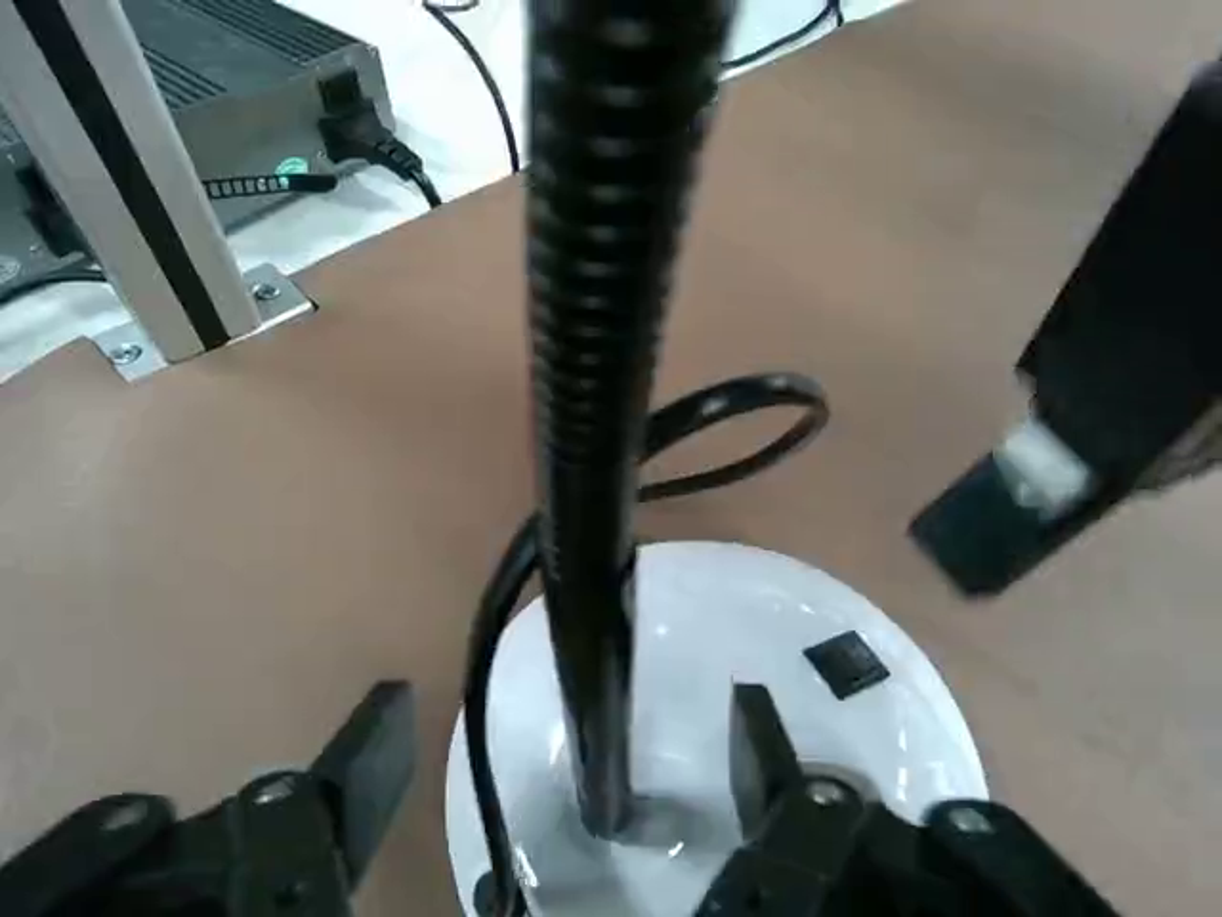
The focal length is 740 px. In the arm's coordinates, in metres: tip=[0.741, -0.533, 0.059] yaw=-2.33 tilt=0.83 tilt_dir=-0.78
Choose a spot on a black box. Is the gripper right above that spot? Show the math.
Black box: pixel (251, 88)
Spot straight below the gripper: (575, 709)
Gap right in the picture ≈ -0.176 m
Gap up in the picture ≈ 0.317 m
Picture right, in the arm's axes = (cos(yaw), sin(yaw)) = (cos(-2.33), sin(-2.33)) = (-0.688, -0.725)
Picture up, in the arm's axes = (-sin(yaw), cos(yaw)) = (0.725, -0.688)
Move = gap right × picture right + gap up × picture up = -0.176 × (-0.688, -0.725) + 0.317 × (0.725, -0.688) = (0.351, -0.090) m
Goal = tip + move = (0.741, -0.533) + (0.351, -0.090) = (1.092, -0.623) m
Length of the move = √(0.351² + (-0.090)²) = 0.362 m
Lined up (within 0.02 m)? 0.362 ≥ 0.02, so no
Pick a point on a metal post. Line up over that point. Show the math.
Metal post: pixel (115, 191)
Spot straight below the gripper: (575, 709)
Gap right in the picture ≈ -0.165 m
Gap up in the picture ≈ 0.172 m
Picture right, in the arm's axes = (cos(yaw), sin(yaw)) = (cos(-2.33), sin(-2.33)) = (-0.688, -0.725)
Picture up, in the arm's axes = (-sin(yaw), cos(yaw)) = (0.725, -0.688)
Move = gap right × picture right + gap up × picture up = -0.165 × (-0.688, -0.725) + 0.172 × (0.725, -0.688) = (0.238, 0.001) m
Goal = tip + move = (0.741, -0.533) + (0.238, 0.001) = (0.979, -0.532) m
Length of the move = √(0.238² + 0.001²) = 0.238 m
Already lined up (within 0.02 m)? 0.238 ≥ 0.02, so no
